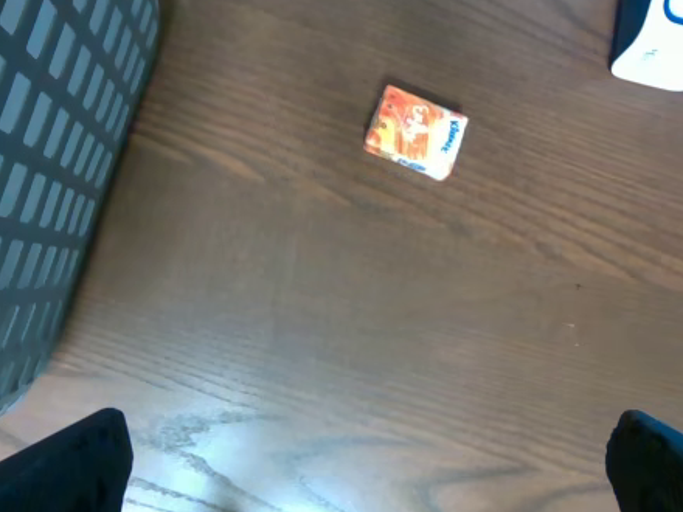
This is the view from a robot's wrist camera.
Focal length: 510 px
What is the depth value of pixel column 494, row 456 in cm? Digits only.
42.7
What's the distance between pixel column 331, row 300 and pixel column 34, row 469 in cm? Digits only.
35.5
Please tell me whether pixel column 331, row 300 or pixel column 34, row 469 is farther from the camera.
pixel column 331, row 300
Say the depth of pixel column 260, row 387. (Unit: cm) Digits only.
41.7
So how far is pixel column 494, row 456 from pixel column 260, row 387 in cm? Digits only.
21.0
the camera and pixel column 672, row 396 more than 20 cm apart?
Yes.
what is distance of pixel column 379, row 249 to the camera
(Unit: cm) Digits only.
43.3
